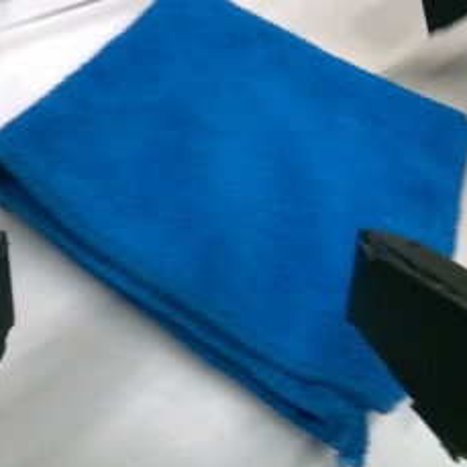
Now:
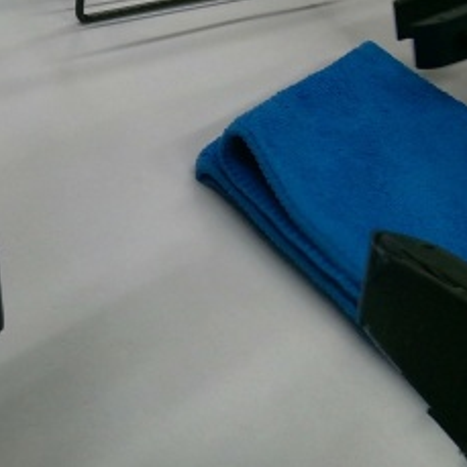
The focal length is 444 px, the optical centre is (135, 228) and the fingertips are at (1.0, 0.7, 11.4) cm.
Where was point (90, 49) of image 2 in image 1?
[19, 19]
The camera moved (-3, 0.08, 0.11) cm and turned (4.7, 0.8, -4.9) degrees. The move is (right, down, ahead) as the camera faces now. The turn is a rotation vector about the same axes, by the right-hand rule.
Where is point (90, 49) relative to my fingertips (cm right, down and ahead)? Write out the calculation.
Match in image 1: (19, 19)
Lens distortion: small
With the camera's turn undone = (19, 19) rotated by (-4.7, -0.8, 4.9) degrees = (33, 52)
Shift in x = 33 - 90 = -57 px
Pixels from centre = 33 - 135 = -102 px
Depth = (focal length * move right - pixels from centre * move ahead) / shift = (444 * (-3) - (-102) * 0.11) / (-57) = (-1332 - (-11.22)) / (-57) = -1320.78 / (-57) = 23.2 cm
Right of the camera = (x - centre x) * depth / focal length = (90 - 135) * 23.2 / 444 = -2.4 cm
Down from the camera = (y - centre y) * depth / focal length = (49 - 228) * 23.2 / 444 = -9.4 cm
Offset = (right, down, depth) - fingertips = (-2.4, -9.4, 23.2) - (1.0, 0.7, 11.4) = (-3.4, -10.1, 11.8) cm
Would closing now pinch that exact spot? no
